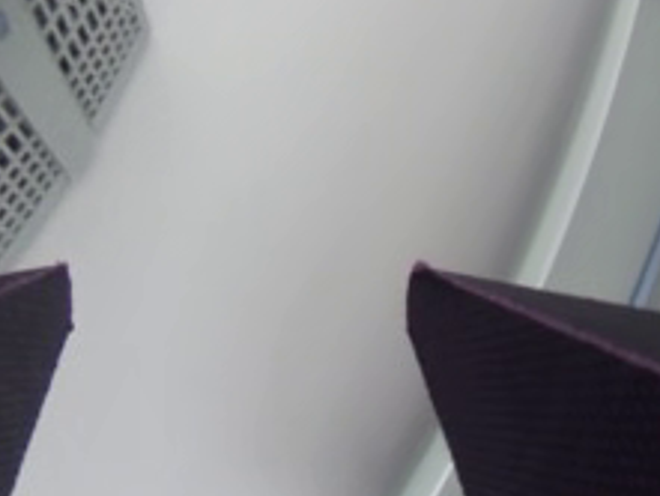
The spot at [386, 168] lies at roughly 27.5 cm from the camera.
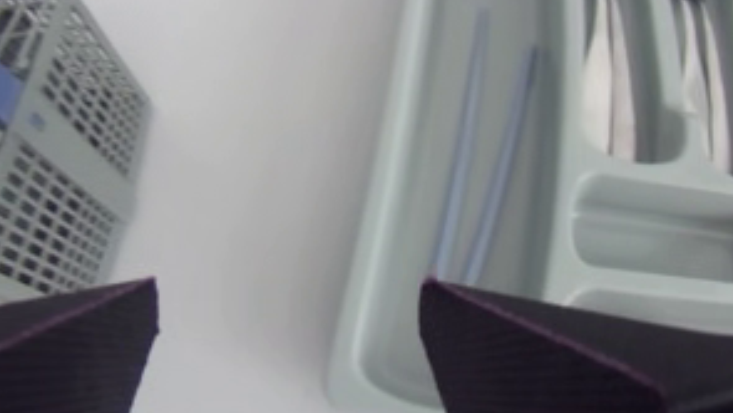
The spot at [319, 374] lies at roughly 26.2 cm from the camera.
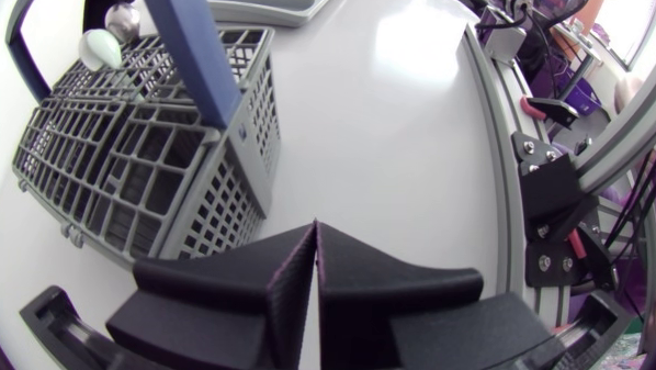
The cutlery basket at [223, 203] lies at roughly 12.4 cm from the camera.
